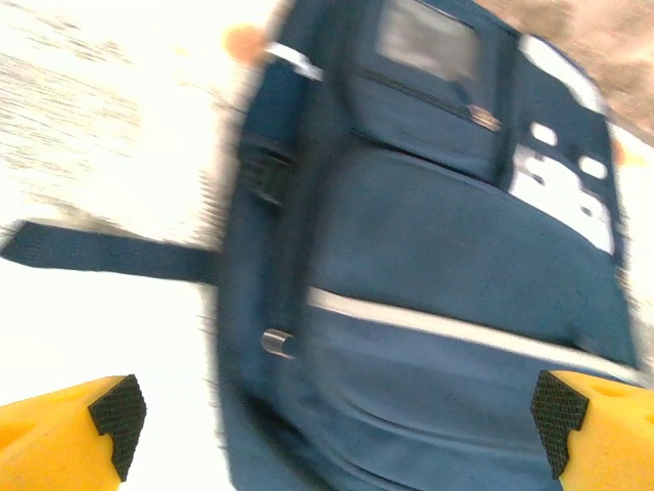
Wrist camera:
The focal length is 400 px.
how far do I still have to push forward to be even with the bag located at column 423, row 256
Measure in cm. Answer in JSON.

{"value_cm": 13.9}

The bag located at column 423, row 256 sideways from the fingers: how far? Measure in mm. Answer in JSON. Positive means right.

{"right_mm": 52}

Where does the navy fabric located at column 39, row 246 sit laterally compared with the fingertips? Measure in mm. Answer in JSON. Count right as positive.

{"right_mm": -179}

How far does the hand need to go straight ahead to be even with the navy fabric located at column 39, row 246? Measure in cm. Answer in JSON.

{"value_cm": 14.5}

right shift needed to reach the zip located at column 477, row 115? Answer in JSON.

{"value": true}

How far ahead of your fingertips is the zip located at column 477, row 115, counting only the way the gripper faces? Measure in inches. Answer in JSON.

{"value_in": 9.4}

